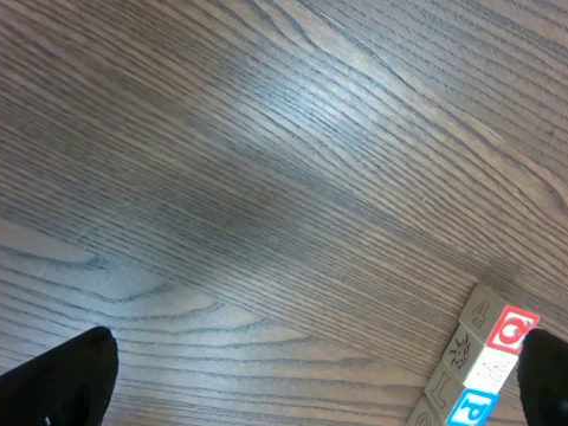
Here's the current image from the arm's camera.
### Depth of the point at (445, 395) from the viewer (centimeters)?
about 24.9cm

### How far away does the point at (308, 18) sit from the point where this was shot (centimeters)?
about 19.1cm

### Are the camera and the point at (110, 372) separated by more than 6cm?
yes

